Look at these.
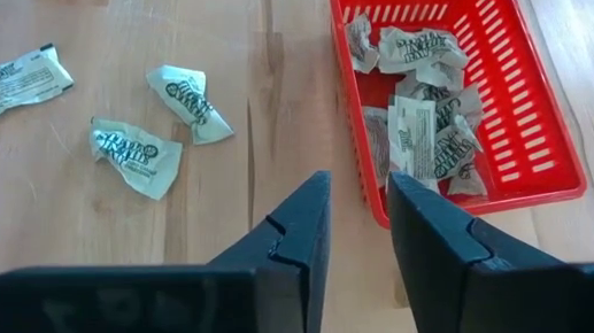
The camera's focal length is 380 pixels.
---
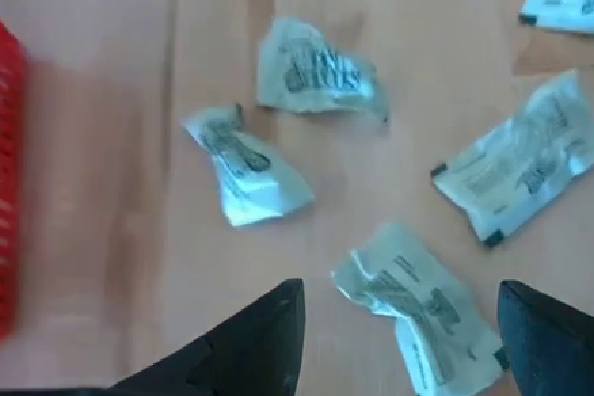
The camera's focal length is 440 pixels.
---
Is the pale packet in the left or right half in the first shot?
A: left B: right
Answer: A
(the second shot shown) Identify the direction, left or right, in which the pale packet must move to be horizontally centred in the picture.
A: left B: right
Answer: A
